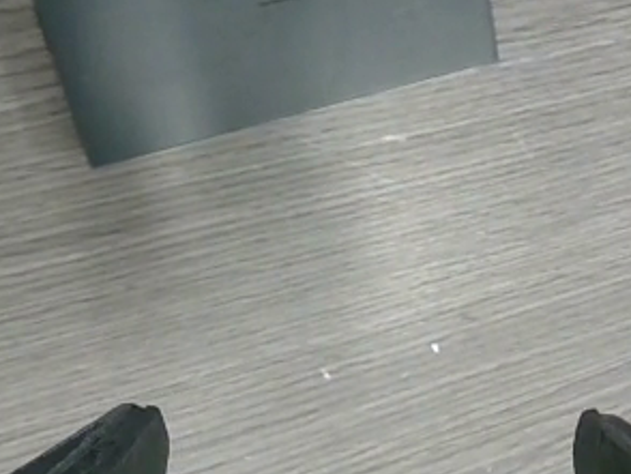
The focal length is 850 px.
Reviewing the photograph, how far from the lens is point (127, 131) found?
0.19 metres

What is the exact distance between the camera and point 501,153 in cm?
24.2

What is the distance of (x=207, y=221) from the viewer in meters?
0.22

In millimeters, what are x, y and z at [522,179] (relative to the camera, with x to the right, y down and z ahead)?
(61, -17, 245)

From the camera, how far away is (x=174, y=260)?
21.9 cm

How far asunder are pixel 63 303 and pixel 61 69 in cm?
6.1

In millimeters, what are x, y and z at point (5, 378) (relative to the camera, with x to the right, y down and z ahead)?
(-76, 35, 213)

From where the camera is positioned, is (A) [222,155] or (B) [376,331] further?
(B) [376,331]

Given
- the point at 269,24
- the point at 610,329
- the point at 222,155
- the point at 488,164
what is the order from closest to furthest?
the point at 269,24 → the point at 222,155 → the point at 488,164 → the point at 610,329

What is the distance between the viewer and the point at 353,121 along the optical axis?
22.6 centimetres

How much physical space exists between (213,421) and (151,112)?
0.293ft

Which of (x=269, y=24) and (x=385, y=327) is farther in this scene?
(x=385, y=327)

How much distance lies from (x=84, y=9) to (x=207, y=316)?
0.272 ft

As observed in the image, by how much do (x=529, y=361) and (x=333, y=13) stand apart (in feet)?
0.42

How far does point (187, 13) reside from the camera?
18.5cm

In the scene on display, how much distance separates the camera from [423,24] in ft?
0.66

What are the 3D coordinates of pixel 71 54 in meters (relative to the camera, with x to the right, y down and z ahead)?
(-0.049, -0.036, 0.180)

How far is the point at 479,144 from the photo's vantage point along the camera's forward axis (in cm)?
23.9

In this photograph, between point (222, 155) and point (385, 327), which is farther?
point (385, 327)

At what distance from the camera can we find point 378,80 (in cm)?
20.1

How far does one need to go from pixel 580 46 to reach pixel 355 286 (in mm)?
94

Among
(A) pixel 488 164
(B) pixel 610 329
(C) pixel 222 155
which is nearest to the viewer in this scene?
(C) pixel 222 155

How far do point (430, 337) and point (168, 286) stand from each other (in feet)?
0.26
